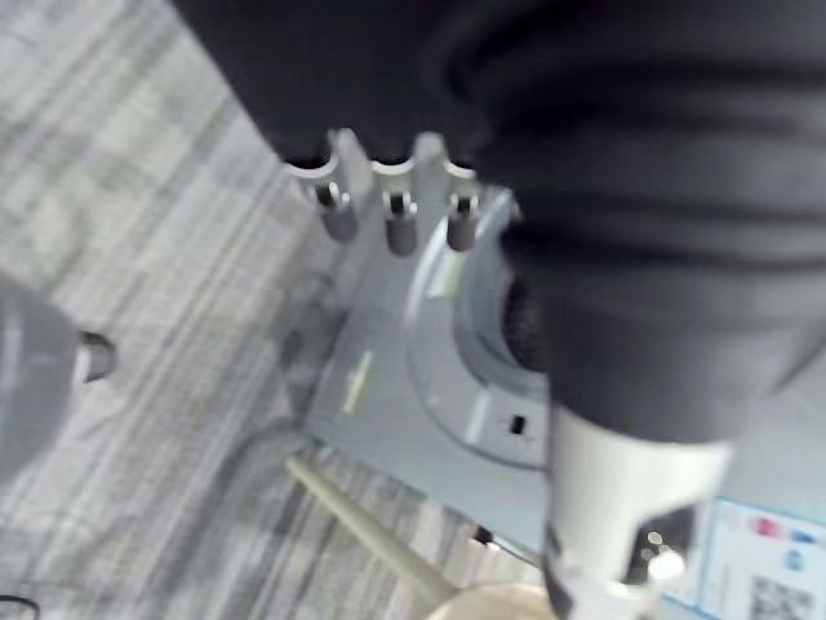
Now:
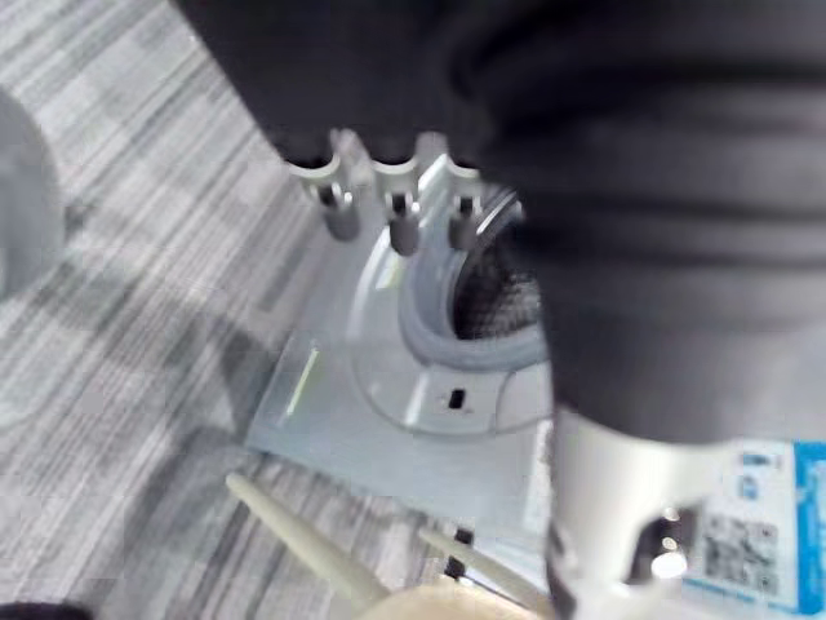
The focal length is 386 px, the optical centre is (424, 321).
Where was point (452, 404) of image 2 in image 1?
[513, 430]
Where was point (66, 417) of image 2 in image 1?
[149, 413]
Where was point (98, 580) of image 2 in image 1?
[182, 551]
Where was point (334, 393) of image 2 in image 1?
[392, 398]
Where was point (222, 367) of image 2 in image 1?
[281, 361]
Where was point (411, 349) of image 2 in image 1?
[468, 366]
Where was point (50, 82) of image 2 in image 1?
[116, 91]
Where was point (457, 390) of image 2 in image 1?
[518, 416]
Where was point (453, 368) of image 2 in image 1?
[512, 393]
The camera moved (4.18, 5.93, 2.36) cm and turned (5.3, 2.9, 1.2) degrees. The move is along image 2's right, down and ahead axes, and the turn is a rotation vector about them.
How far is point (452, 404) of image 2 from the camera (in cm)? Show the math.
Same point in image 1: (513, 430)
Lens distortion: small
Without the rotation = (513, 430) rotated by (-5.3, -2.9, -1.2) degrees = (498, 467)
Parallax in y = 467 - 404 = 63 px
Pixels from centre = 467 - 321 = 146 px
Depth = (focal length × move down - pixels from centre × move ahead) / parallax = (386 × 5.93 - 146 × 2.36) / 63 = (2288.98 - 344.56) / 63 = 1944.42 / 63 = 30.9 cm
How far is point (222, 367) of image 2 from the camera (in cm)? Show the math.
Same point in image 1: (281, 361)
Lens distortion: small
Without the rotation = (281, 361) rotated by (-5.3, -2.9, -1.2) degrees = (257, 402)
Parallax in x = 257 - 222 = 35 px
Pixels from centre = 257 - 424 = -167 px
Depth = (focal length × move right - pixels from centre × move ahead) / parallax = (386 × 4.18 - (-167) × 2.36) / 35 = (1613.48 - (-394.12)) / 35 = 2007.6 / 35 = 57.4 cm
